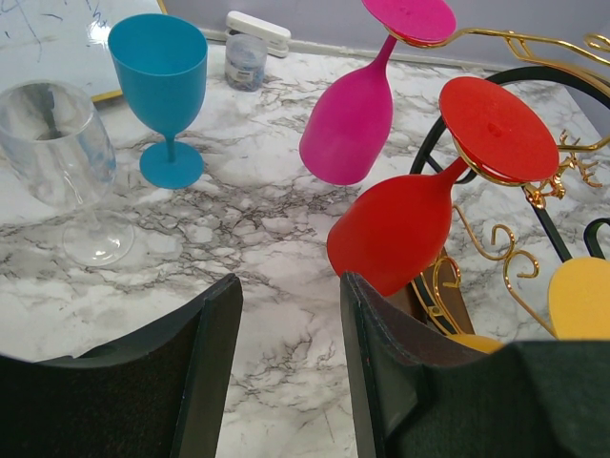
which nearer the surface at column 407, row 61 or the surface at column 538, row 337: the surface at column 538, row 337
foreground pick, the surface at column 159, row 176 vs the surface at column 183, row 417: the surface at column 183, row 417
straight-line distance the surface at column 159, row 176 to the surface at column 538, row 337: 0.519 m
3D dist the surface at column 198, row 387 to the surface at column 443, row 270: 0.432 m
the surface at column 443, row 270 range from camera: 0.473 m
